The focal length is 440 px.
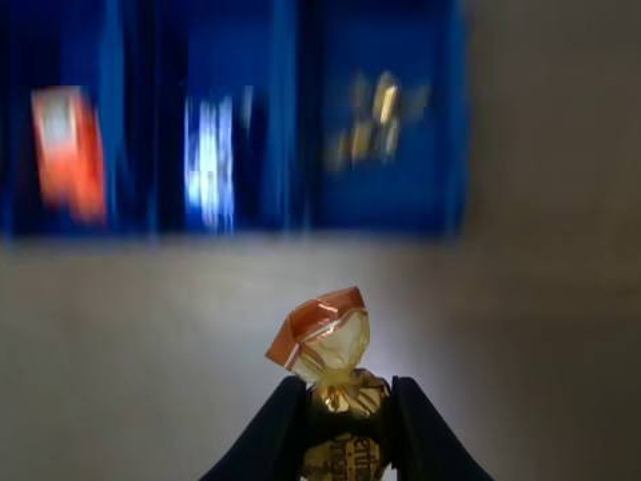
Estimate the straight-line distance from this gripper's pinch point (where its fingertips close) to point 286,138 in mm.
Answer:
172

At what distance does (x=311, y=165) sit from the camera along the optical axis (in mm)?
286

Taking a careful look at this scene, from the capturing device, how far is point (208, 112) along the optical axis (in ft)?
0.908

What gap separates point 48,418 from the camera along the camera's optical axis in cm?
33.7

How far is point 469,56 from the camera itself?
1.006 feet

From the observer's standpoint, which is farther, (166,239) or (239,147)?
(166,239)

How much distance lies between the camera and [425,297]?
0.990ft

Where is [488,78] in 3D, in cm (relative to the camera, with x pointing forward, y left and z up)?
(30.4, -12.0, 11.6)

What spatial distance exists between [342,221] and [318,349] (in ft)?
0.748

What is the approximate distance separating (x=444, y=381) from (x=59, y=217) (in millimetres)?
289

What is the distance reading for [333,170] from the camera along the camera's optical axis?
1.023 ft

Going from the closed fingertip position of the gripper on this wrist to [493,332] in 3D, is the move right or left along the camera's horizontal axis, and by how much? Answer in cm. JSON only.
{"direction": "right", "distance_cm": 11.2}

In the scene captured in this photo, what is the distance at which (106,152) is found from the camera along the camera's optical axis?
0.842 feet

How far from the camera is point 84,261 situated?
339 mm

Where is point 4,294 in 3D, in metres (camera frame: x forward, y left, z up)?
(0.347, 0.236, -0.041)

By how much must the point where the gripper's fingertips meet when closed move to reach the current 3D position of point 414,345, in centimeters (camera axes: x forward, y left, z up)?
(20.3, -5.8, -4.2)

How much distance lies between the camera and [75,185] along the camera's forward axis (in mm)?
308

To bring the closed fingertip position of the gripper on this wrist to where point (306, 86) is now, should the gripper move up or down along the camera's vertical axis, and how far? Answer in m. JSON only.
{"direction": "up", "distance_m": 0.126}

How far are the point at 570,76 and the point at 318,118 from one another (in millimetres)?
181

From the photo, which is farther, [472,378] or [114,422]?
[114,422]

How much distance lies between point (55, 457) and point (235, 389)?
14.5cm

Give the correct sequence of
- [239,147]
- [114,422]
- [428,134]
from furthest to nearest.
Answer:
1. [114,422]
2. [428,134]
3. [239,147]

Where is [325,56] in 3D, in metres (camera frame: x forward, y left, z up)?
(0.314, -0.004, 0.131)

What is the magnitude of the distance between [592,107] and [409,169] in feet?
0.447

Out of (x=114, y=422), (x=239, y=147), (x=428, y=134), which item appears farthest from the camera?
(x=114, y=422)

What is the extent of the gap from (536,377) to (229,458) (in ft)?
0.931

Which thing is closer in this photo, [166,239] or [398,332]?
[398,332]
